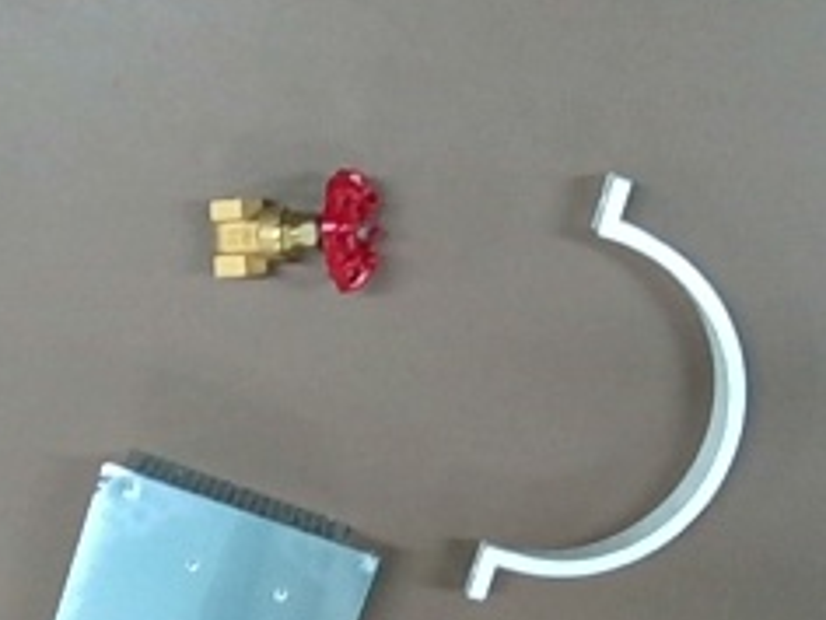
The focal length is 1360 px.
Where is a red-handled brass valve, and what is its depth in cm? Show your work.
Position in the image: (260, 232)
Edge pixels: (215, 231), (379, 231)
Span in pixels = 379 - 215 = 164 px
Actual span ≈ 7.2 cm
Depth = focal length × actual span / span in pixels = 1360 × 7.2 / 164 = 59.7 cm
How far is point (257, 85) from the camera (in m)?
0.60
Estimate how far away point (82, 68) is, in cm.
60.2
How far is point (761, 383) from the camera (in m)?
0.61
